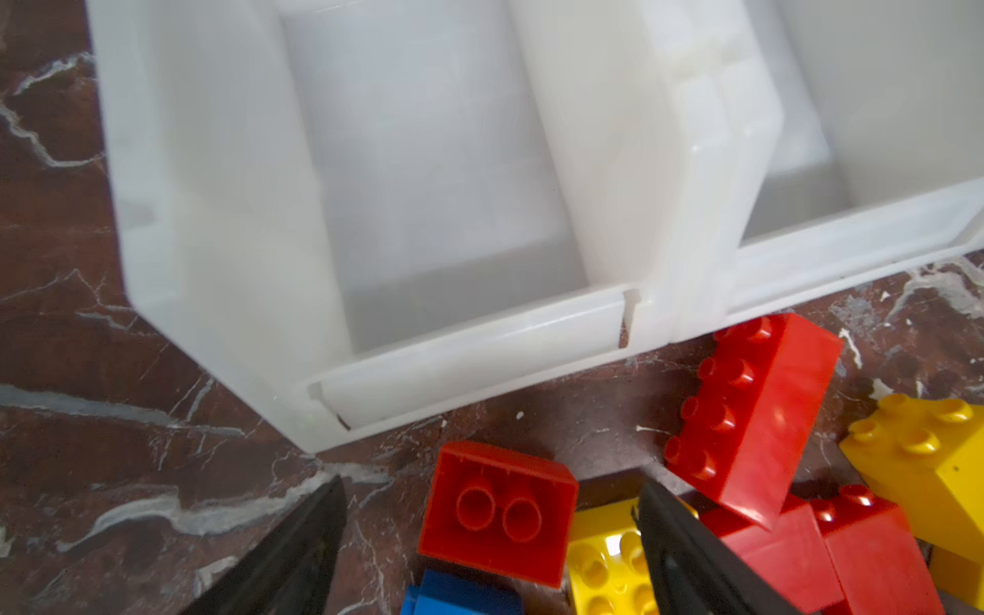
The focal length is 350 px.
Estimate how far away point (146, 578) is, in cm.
13.1
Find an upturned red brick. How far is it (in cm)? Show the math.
Location: (497, 514)
Edge pixels: (430, 494), (569, 528)
Span in the image = sqrt((569 - 430)**2 + (528 - 494)**2) = 143 px
Physical span ~ 4.8 cm
Distance from the camera = focal length * physical span / span in the image = 350 * 4.8 / 143 = 11.7 cm
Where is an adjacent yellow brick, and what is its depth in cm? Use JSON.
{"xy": [596, 564], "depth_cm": 11.9}
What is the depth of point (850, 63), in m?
0.139
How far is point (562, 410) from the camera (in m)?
0.142
